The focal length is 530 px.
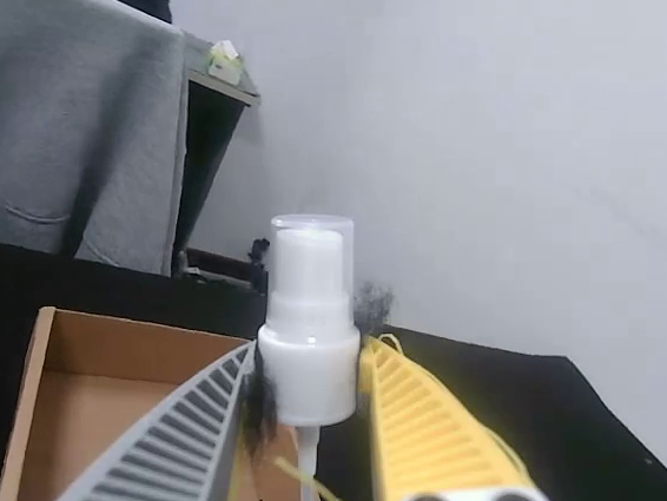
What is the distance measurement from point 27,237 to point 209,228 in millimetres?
1435

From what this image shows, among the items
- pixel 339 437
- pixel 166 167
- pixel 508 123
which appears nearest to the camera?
pixel 339 437

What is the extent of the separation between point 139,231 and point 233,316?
0.192m

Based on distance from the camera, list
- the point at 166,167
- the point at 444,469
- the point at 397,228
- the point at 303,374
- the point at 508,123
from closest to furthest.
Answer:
the point at 444,469 → the point at 303,374 → the point at 166,167 → the point at 508,123 → the point at 397,228

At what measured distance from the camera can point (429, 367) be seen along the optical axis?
0.617m

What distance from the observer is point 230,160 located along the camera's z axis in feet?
6.408

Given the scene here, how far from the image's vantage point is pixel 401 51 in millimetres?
1559

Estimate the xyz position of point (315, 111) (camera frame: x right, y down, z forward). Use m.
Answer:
(-0.063, -0.481, 1.856)

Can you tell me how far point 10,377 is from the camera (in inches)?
13.87

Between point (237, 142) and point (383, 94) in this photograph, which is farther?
point (237, 142)

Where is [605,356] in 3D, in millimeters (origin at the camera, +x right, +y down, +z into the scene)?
(398, 155, 786)

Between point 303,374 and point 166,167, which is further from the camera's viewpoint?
point 166,167

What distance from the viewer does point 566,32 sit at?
1.009m

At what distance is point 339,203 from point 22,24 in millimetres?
1186

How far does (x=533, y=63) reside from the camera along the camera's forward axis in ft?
3.488

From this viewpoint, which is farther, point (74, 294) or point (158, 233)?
point (158, 233)

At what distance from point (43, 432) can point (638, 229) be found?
2.579 feet

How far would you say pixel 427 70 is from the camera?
1414 millimetres

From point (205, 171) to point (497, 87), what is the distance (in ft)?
3.867

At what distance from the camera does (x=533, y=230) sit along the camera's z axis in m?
0.956

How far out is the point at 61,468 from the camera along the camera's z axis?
31.1 cm

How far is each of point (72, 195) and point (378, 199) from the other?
0.944m

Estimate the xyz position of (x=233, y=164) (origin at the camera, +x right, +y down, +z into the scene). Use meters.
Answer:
(-0.364, -0.314, 1.955)
